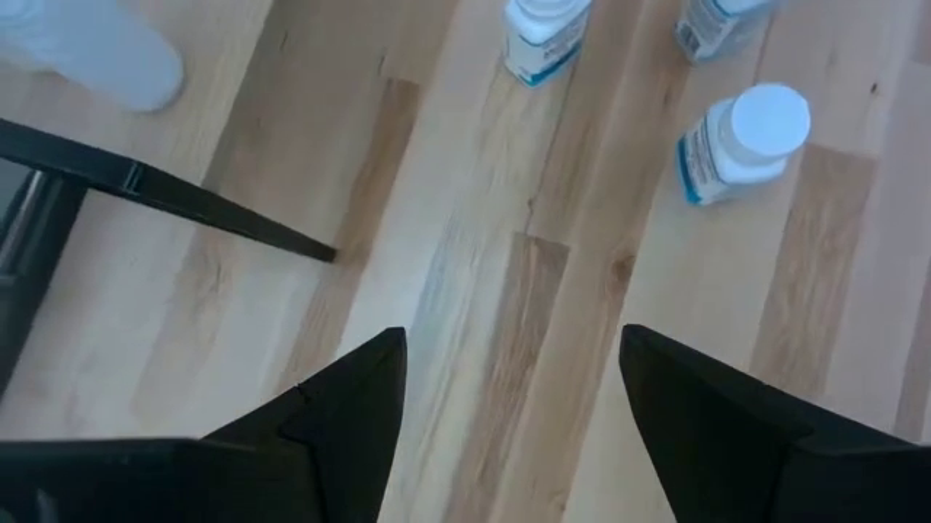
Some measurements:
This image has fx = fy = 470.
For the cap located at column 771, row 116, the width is 3.8cm.
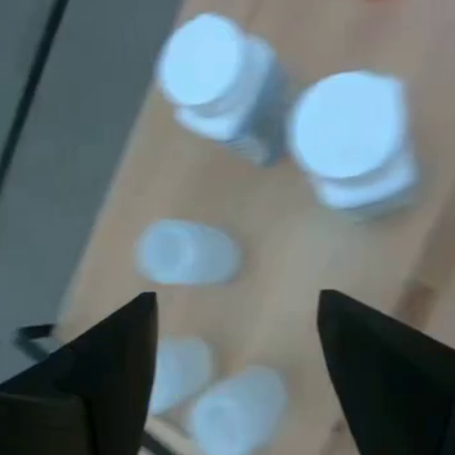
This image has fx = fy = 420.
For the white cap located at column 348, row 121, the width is 3.9cm.
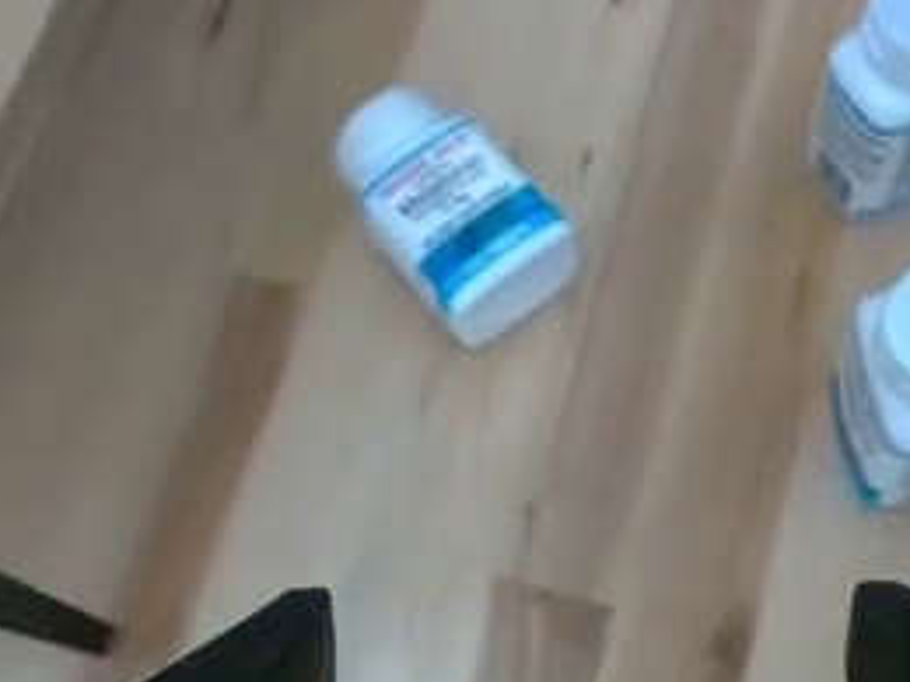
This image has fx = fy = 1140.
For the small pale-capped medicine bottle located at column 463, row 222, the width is 4.9cm.
